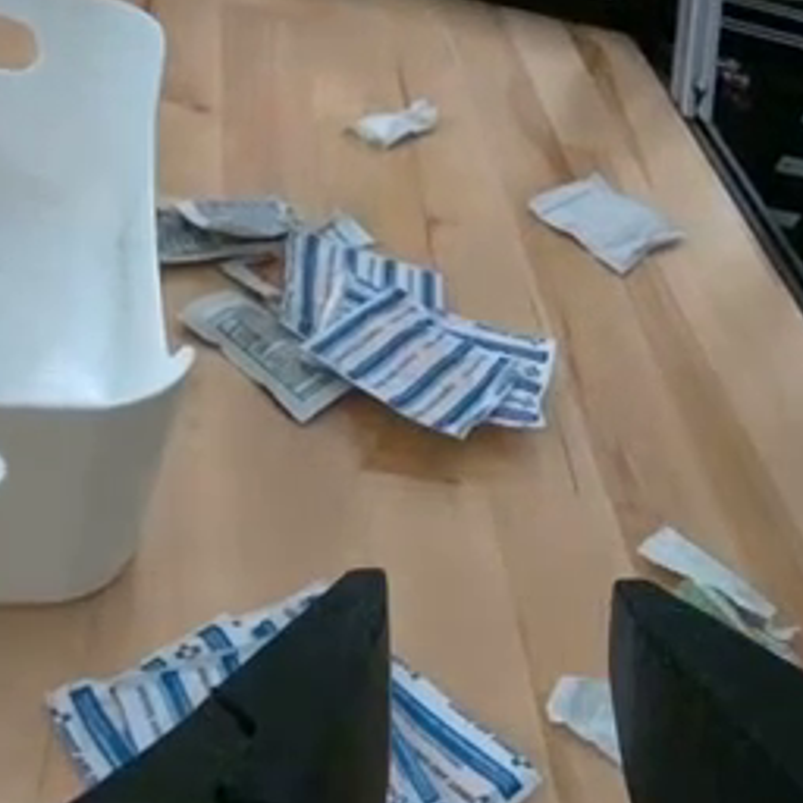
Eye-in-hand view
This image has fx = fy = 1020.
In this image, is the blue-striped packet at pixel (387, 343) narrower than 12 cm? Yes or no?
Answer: Yes.
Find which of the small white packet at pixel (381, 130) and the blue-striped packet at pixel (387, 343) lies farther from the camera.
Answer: The small white packet.
